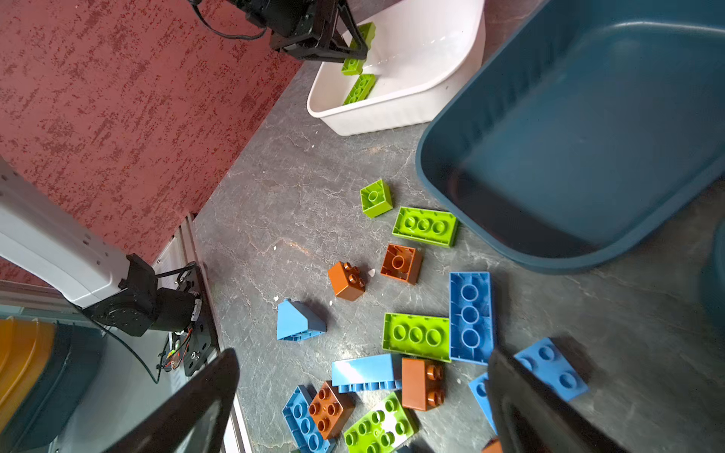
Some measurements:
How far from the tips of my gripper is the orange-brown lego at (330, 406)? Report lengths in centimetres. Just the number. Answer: 18.2
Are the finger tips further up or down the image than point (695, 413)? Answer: up
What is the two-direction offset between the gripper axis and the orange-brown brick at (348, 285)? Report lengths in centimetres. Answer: left by 0.7, then down by 8.9
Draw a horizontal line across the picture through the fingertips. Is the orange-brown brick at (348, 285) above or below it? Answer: above
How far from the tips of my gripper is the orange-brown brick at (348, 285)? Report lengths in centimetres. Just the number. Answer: 17.2
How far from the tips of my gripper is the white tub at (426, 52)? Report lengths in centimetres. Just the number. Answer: 41.0
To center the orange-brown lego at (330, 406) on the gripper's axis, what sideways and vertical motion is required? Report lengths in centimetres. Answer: left by 2.3, then down by 16.3
